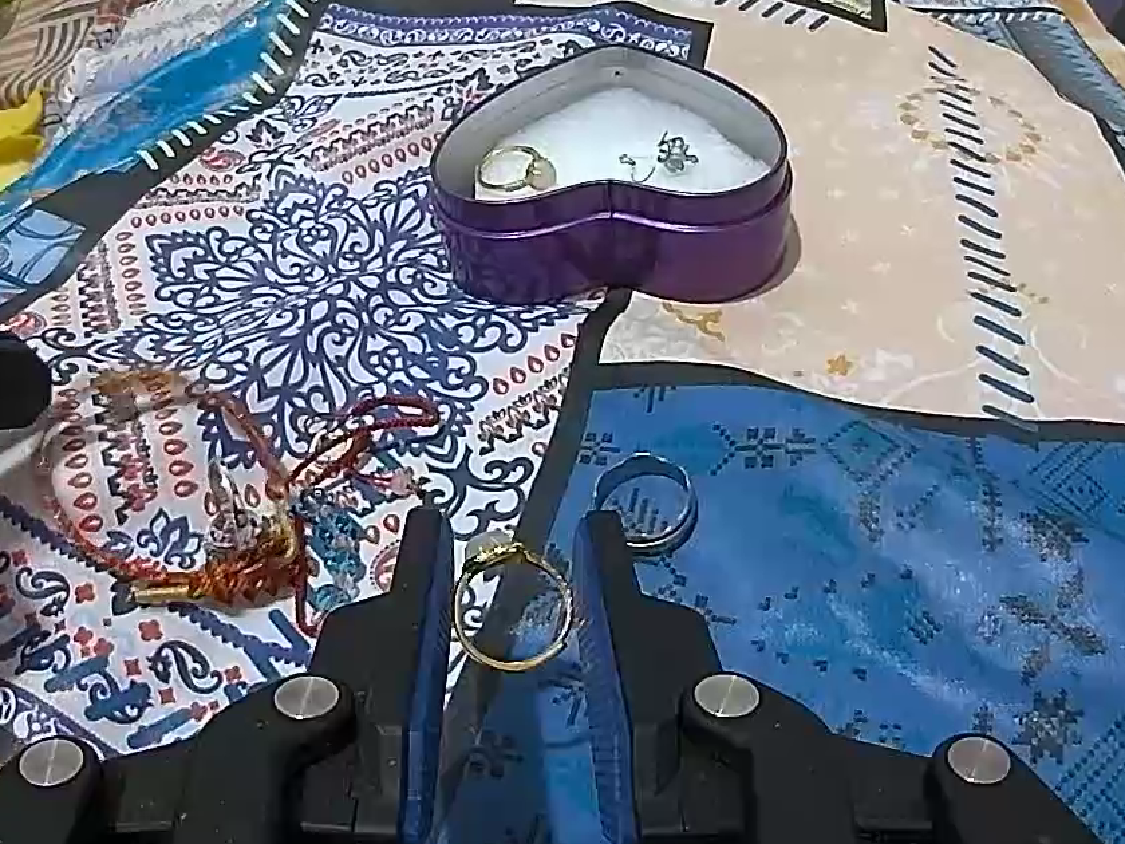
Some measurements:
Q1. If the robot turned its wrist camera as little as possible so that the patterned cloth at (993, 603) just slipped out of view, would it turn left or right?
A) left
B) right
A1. A) left

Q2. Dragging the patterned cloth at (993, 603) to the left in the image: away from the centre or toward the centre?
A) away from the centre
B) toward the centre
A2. B) toward the centre

